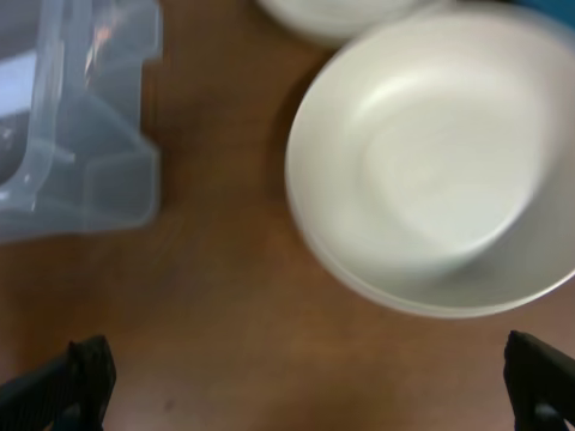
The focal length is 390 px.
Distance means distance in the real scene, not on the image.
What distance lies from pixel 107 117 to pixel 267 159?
0.13 m

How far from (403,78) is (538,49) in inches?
3.44

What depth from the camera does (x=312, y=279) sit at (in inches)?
11.42

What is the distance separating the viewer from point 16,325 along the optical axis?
36.1 centimetres

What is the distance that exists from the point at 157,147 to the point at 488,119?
278 mm

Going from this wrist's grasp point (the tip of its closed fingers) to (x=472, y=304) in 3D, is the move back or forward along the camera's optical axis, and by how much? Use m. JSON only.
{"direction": "forward", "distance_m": 0.131}

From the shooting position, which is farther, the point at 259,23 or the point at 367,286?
the point at 259,23

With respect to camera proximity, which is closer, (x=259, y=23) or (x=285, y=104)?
(x=285, y=104)

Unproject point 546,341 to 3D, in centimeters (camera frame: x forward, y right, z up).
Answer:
(23.7, 16.3, -7.9)

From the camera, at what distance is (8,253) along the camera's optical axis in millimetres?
384

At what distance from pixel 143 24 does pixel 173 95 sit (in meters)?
0.10

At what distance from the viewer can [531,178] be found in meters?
0.26

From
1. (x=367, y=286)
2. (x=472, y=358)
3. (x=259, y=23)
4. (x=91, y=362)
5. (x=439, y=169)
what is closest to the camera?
(x=91, y=362)

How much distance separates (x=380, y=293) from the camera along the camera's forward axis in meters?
0.23

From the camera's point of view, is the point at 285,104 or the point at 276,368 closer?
the point at 276,368

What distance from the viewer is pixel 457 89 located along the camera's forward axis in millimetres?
283

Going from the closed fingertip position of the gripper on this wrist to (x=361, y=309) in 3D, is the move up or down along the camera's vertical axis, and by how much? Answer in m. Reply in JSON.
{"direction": "down", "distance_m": 0.032}

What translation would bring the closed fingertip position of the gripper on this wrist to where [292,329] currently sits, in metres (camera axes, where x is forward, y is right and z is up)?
(0.191, 0.001, -0.050)

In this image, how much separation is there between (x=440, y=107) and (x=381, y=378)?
0.659 ft

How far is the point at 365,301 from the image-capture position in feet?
0.90

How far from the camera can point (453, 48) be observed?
0.875 feet

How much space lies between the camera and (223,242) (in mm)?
318

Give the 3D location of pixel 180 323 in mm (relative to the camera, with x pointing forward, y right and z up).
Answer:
(313, -85, -87)

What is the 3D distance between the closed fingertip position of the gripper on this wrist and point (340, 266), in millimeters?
148

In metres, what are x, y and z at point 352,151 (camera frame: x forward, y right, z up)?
(0.295, 0.050, 0.049)

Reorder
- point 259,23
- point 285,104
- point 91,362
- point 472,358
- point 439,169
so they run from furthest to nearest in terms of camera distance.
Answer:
point 259,23 → point 285,104 → point 439,169 → point 472,358 → point 91,362

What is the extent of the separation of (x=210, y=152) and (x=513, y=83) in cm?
24.1
